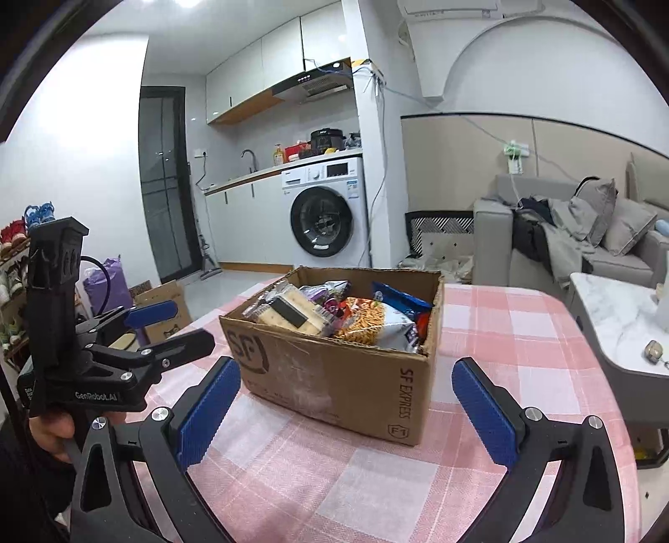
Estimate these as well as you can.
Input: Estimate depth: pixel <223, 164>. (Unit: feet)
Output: Close to 8.7 ft.
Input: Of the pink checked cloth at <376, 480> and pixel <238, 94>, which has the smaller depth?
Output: Going with the pink checked cloth at <376, 480>.
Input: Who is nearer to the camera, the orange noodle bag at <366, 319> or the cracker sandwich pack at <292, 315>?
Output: The nearer one is the orange noodle bag.
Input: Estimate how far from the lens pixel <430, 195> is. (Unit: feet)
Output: Roughly 6.8 ft.
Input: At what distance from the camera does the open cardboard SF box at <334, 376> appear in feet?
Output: Approximately 0.7 ft.
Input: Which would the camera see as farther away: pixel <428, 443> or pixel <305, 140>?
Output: Pixel <305, 140>.
